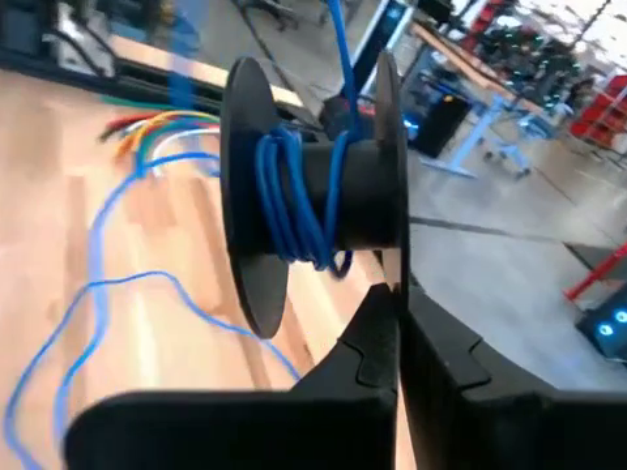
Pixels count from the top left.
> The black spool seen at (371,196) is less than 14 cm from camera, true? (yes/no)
yes
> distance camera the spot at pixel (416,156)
335 cm
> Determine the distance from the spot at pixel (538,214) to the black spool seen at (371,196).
408 cm
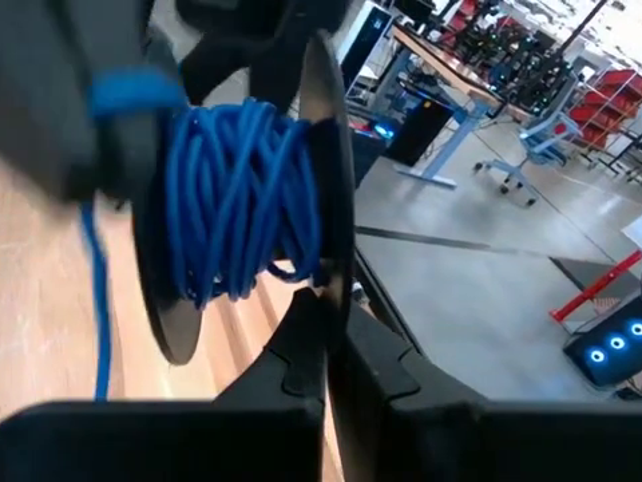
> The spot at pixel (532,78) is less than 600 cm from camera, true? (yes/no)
yes
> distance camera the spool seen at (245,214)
10 cm
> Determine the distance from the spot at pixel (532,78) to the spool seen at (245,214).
388 cm
